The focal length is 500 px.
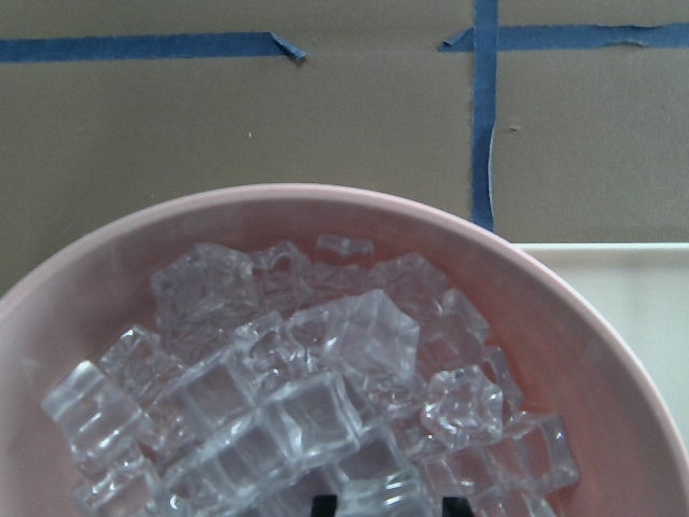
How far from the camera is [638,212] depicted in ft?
0.69

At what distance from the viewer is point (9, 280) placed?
22.1 cm

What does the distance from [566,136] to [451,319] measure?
108 mm

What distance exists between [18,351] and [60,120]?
0.12 m

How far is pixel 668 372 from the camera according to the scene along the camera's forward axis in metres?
0.21

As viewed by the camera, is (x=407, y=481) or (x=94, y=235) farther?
(x=407, y=481)

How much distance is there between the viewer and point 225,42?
211mm

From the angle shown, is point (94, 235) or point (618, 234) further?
point (618, 234)

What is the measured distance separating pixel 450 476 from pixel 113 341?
4.68 inches

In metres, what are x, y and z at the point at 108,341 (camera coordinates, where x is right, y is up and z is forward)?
(-0.078, -0.028, 0.164)

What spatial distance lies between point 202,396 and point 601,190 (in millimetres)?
178

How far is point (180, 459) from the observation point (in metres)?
0.16

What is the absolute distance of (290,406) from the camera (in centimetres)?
15.7

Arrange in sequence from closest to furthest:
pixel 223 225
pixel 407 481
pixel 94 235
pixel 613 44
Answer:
pixel 94 235
pixel 223 225
pixel 407 481
pixel 613 44

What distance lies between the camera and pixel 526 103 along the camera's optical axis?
8.25 inches

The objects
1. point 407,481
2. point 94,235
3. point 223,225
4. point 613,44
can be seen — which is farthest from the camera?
point 613,44

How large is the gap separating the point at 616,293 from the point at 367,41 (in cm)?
15.0

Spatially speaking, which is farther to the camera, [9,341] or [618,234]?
[618,234]

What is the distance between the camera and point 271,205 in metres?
0.12

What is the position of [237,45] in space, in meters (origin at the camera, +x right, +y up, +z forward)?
(-0.046, 0.089, 0.211)

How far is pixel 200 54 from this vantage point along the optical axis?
0.694ft

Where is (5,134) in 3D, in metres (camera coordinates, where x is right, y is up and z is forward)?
(-0.148, 0.054, 0.216)

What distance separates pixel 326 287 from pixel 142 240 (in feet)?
0.19
